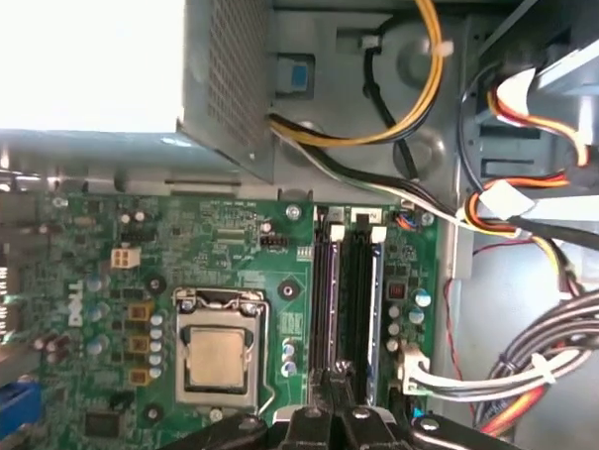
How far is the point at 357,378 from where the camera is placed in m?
0.195

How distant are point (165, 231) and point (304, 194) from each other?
80 mm

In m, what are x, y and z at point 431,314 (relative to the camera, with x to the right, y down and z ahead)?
(0.072, 0.049, 0.213)

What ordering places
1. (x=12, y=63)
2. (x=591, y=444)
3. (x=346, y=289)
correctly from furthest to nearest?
(x=591, y=444) → (x=346, y=289) → (x=12, y=63)

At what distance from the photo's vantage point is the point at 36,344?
0.704 feet

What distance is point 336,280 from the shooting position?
0.689ft

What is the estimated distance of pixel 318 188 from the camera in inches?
8.88

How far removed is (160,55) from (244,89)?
64 millimetres

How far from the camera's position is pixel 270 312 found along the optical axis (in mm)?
219

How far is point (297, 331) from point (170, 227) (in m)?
0.092

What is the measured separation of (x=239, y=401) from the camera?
216 mm

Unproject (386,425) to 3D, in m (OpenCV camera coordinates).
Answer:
(0.022, 0.051, 0.097)

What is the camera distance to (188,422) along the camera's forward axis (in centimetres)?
22.2

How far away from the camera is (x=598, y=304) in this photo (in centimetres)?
15.2

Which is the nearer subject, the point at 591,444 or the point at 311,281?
the point at 311,281

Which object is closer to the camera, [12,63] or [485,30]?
[12,63]

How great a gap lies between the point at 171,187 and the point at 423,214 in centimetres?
14.1

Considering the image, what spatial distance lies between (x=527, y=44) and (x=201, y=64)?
14.3 centimetres

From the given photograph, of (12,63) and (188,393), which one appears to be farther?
(188,393)

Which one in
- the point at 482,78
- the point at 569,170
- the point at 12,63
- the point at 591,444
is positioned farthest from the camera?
the point at 591,444

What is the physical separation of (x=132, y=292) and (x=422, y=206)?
16.6 cm

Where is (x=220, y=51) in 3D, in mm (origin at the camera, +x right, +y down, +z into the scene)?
(-21, -45, 103)

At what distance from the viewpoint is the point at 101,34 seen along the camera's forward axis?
0.245 feet
